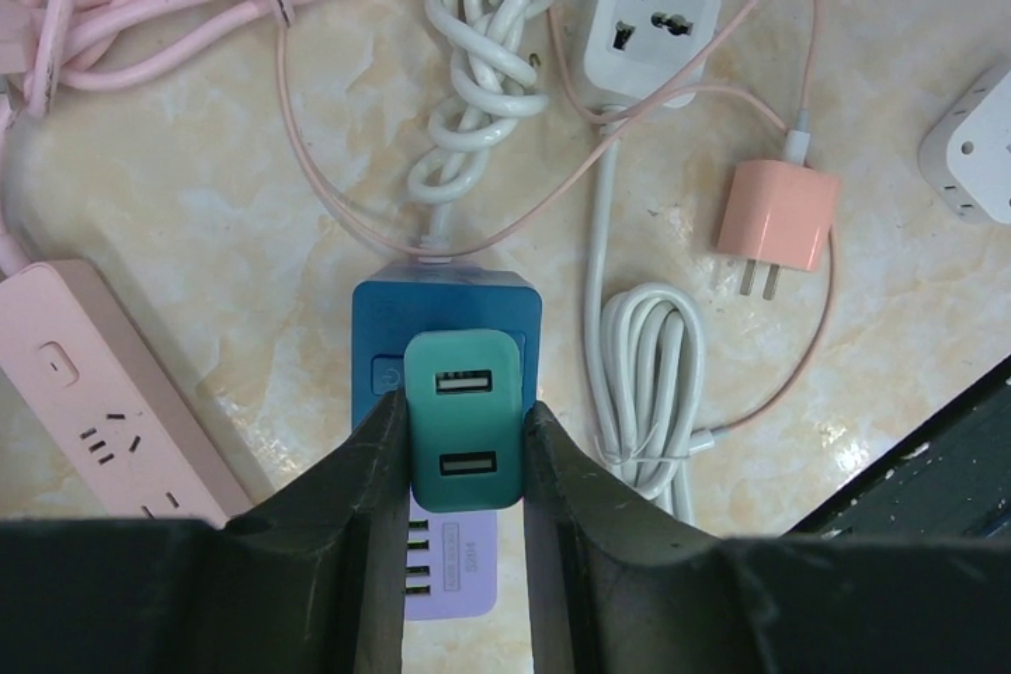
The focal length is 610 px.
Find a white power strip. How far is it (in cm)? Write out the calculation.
Pixel: (987, 146)
Opposite edges: (985, 75), (985, 222)
Apparent size = 222 - 75 = 147 px
Physical size ≈ 6.7 cm
Distance = focal length · physical size / apparent size = 610 · 6.7 / 147 = 27.8 cm
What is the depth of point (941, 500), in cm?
31.5
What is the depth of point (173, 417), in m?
0.257
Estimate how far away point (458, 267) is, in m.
0.243
